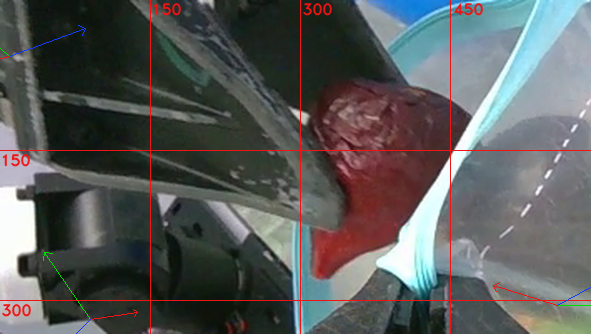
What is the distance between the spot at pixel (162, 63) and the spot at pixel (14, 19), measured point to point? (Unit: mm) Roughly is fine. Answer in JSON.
{"answer_mm": 33}

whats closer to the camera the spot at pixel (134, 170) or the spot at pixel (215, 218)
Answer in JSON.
{"answer": "spot at pixel (134, 170)"}

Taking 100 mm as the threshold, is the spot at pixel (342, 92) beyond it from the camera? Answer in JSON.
{"answer": true}

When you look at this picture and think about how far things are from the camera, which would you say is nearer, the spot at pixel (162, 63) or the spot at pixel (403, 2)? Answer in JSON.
{"answer": "spot at pixel (162, 63)"}

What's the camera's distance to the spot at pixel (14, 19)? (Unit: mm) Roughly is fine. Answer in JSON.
{"answer_mm": 184}

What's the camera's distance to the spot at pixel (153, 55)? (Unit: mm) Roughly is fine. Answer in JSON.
{"answer_mm": 192}

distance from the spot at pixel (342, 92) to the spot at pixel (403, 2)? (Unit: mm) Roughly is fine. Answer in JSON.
{"answer_mm": 228}

